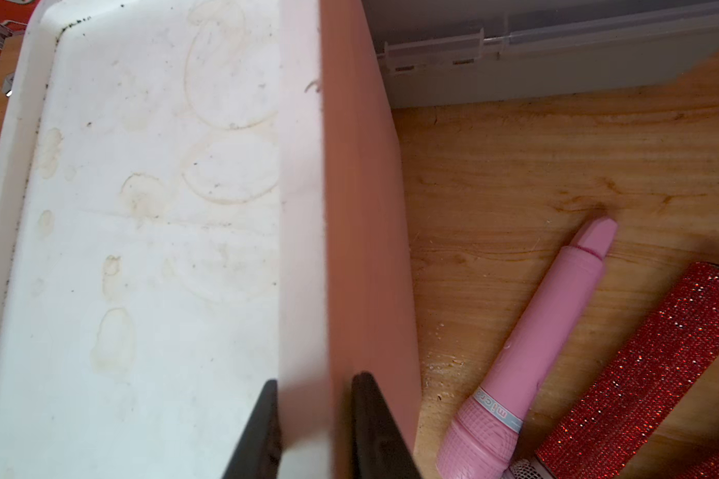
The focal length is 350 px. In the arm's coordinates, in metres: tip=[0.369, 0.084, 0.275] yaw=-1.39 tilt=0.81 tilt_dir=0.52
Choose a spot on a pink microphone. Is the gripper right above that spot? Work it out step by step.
Pink microphone: pixel (481, 438)
Where the gripper would land: (323, 395)
Offset right in the picture ≈ 0.050 m
Offset up in the picture ≈ -0.066 m
Picture right, in the arm's axes = (cos(yaw), sin(yaw)) = (cos(-1.39), sin(-1.39)) = (0.180, -0.984)
Picture up, in the arm's axes = (-sin(yaw), cos(yaw)) = (0.984, 0.180)
Move = offset right · picture right + offset up · picture up = 0.050 · (0.180, -0.984) + (-0.066) · (0.984, 0.180) = (-0.056, -0.061) m
New position = tip + move = (0.369, 0.084) + (-0.056, -0.061) = (0.313, 0.023) m
Length of the move = √((-0.056)² + (-0.061)²) = 0.083 m
Lined up (within 0.02 m)? 0.083 ≥ 0.02, so no
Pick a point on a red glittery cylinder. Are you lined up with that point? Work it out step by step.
Red glittery cylinder: pixel (681, 337)
Where the gripper would land: (323, 395)
Offset right in the picture ≈ 0.188 m
Offset up in the picture ≈ 0.004 m
Picture right, in the arm's axes = (cos(yaw), sin(yaw)) = (cos(-1.39), sin(-1.39)) = (0.180, -0.984)
Picture up, in the arm's axes = (-sin(yaw), cos(yaw)) = (0.984, 0.180)
Move = offset right · picture right + offset up · picture up = 0.188 · (0.180, -0.984) + 0.004 · (0.984, 0.180) = (0.038, -0.184) m
New position = tip + move = (0.369, 0.084) + (0.038, -0.184) = (0.407, -0.100) m
Length of the move = √(0.038² + (-0.184)²) = 0.188 m
Lined up (within 0.02 m)? 0.188 ≥ 0.02, so no
